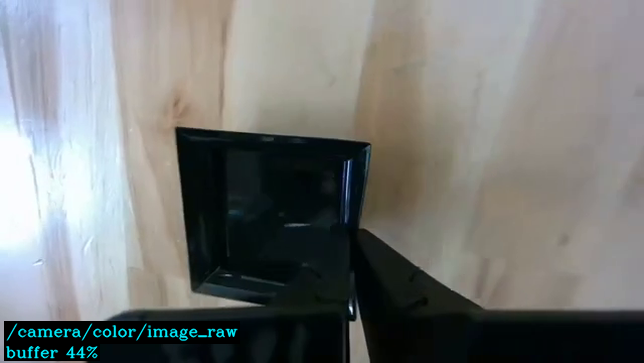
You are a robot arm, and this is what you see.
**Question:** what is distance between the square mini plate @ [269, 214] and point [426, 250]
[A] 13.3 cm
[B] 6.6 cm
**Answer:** B

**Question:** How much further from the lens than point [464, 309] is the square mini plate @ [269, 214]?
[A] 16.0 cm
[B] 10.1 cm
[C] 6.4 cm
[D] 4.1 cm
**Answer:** C

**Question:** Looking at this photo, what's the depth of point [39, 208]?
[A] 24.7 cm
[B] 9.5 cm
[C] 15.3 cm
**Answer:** C

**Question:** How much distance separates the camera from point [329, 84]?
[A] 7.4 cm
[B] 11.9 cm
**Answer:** B

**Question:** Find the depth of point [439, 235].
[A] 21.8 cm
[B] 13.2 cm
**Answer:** B

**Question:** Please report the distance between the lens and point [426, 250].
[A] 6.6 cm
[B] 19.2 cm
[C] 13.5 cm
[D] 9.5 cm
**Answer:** C

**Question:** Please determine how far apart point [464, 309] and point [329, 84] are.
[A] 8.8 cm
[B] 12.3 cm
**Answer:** A

